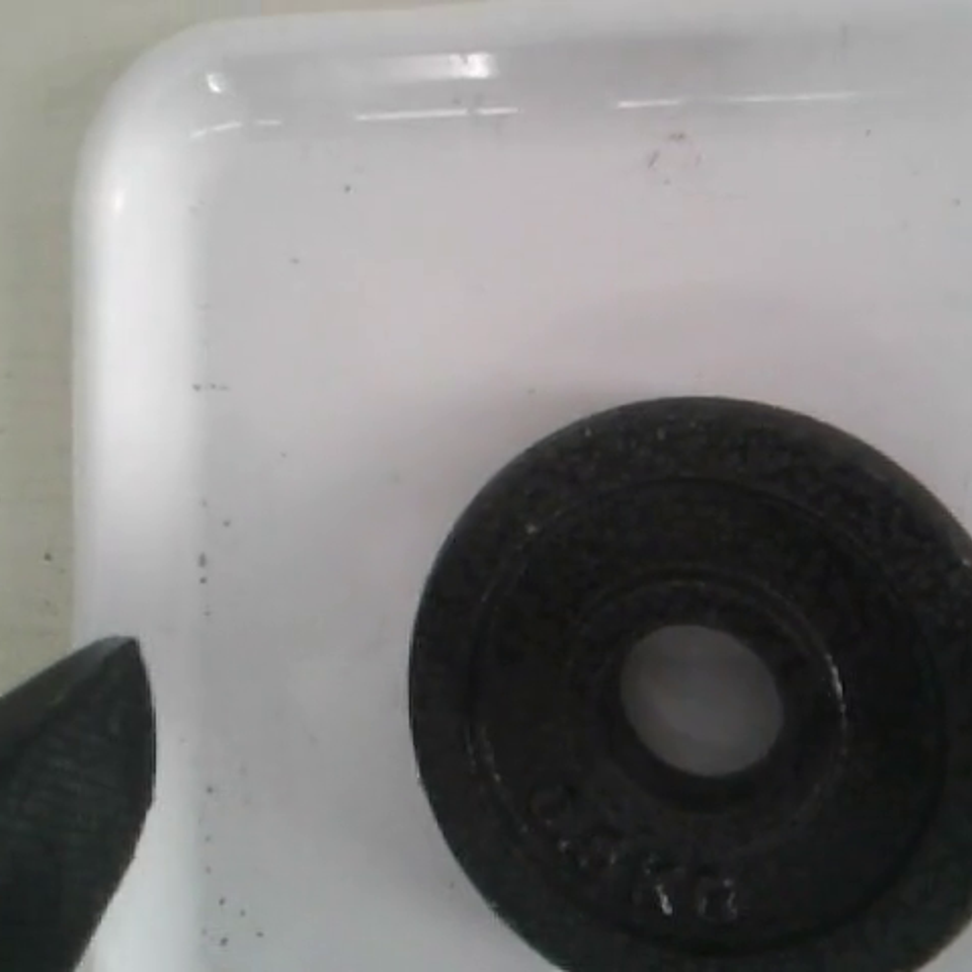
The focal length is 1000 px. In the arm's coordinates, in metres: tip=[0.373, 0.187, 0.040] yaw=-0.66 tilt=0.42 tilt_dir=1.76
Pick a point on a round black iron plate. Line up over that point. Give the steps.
Round black iron plate: at (740, 517)
Going straight down, the gripper lands at: (634, 643)
Gap right in the picture ≈ 0.015 m
Gap up in the picture ≈ 0.020 m
Picture right, in the arm's axes = (cos(yaw), sin(yaw)) = (cos(-0.66), sin(-0.66)) = (0.790, -0.613)
Picture up, in the arm's axes = (-sin(yaw), cos(yaw)) = (0.613, 0.790)
Move = gap right × picture right + gap up × picture up = 0.015 × (0.790, -0.613) + 0.020 × (0.613, 0.790) = (0.024, 0.007) m
Goal = tip + move = (0.373, 0.187) + (0.024, 0.007) = (0.397, 0.194) m
Distance to move = √(0.024² + 0.007²) = 0.025 m
Lined up already (within 0.02 m)? 0.025 ≥ 0.02, so no
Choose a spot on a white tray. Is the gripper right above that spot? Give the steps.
White tray: at (385, 244)
Going straight down, the gripper lands at: (634, 643)
Gap right in the picture ≈ -0.047 m
Gap up in the picture ≈ 0.059 m
Picture right, in the arm's axes = (cos(yaw), sin(yaw)) = (cos(-0.66), sin(-0.66)) = (0.790, -0.613)
Picture up, in the arm's axes = (-sin(yaw), cos(yaw)) = (0.613, 0.790)
Move = gap right × picture right + gap up × picture up = -0.047 × (0.790, -0.613) + 0.059 × (0.613, 0.790) = (-0.001, 0.075) m
Goal = tip + move = (0.373, 0.187) + (-0.001, 0.075) = (0.372, 0.262) m
Distance to move = √((-0.001)² + 0.075²) = 0.075 m
Lined up (within 0.02 m)? 0.075 ≥ 0.02, so no
